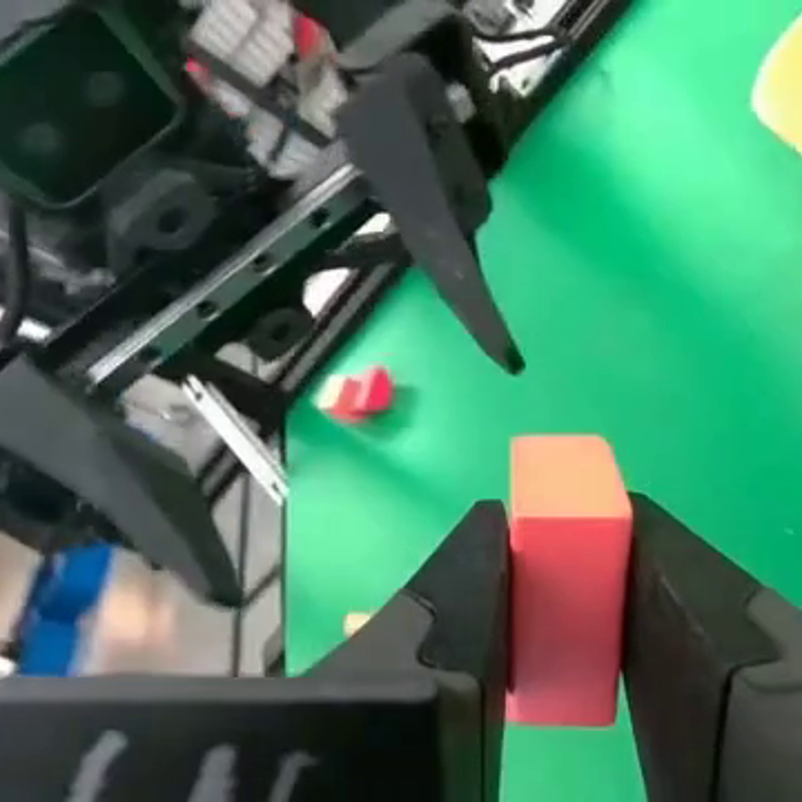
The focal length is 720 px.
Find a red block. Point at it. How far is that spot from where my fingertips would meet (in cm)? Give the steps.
Where the fingertips would meet: pixel (544, 528), depth: about 10.9 cm
Red block: pixel (564, 582), depth: about 8.8 cm
Ahead = object depth - fingertip depth = 8.8 - 10.9 = -2.1 cm
Right of the fingertips: about 0.0 cm
Down from the fingertips: about 0.3 cm
Total distance = sqrt(ahead^2 + right^2 + down^2) = sqrt((-2.1)^2 + 0.0^2 + 0.3^2) = 2.1 cm
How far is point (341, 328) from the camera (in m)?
0.691
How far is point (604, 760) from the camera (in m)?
0.307
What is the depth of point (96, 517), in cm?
21.0
